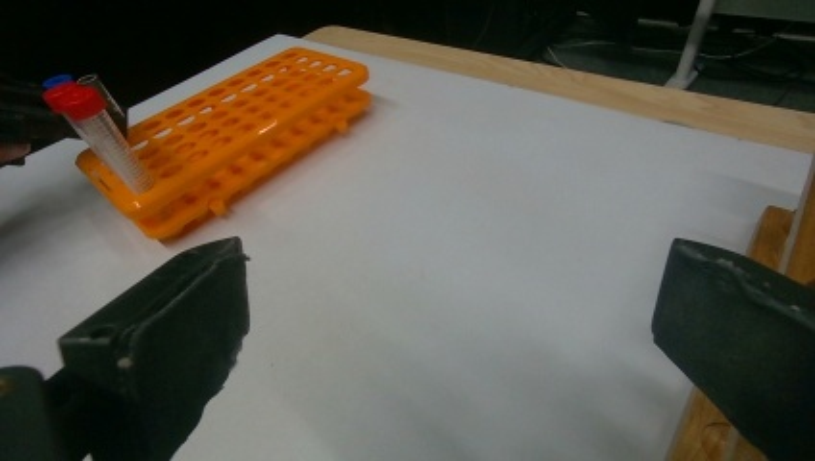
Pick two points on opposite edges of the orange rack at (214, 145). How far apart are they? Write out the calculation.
True size ≈ 23.4 cm
Edges: (111, 203), (366, 76)
Size in the image = √((366 - 111)² + (203 - 76)²) = 285 px
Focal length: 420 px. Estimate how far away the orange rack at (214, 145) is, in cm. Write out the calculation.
Distance = focal length · true size / size in the image = 420 · 23.4 / 285 = 34.5 cm
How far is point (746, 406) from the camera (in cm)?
6.7
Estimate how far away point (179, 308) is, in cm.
6.4
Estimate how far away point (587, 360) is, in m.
0.219
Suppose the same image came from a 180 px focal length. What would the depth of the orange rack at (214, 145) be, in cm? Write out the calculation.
Distance = focal length · true size / size in the image = 180 · 23.4 / 285 = 14.8 cm
